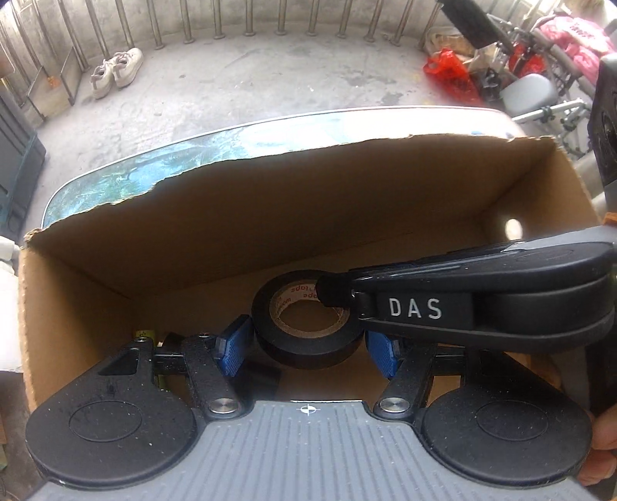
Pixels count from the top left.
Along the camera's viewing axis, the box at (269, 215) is 128 mm out.
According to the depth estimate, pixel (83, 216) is 82 mm from the camera.
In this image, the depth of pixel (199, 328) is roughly 165 mm.
